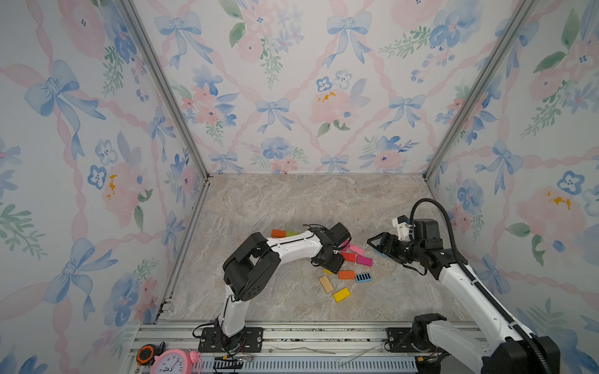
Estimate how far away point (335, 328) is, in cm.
79.4
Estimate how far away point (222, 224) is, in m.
1.043
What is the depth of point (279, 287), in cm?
87.1
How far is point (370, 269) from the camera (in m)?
0.916
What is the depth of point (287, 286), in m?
0.873
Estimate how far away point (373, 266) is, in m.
0.923
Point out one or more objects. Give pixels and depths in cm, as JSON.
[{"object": "aluminium front rail", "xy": [360, 343], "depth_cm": 76.8}, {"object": "magenta block flat", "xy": [361, 259], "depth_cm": 93.5}, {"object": "yellow block", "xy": [345, 293], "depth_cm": 85.2}, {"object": "blue slotted block", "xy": [366, 277], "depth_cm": 88.2}, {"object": "striped natural wood block", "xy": [327, 285], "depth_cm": 86.1}]
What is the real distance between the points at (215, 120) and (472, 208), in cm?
115.0
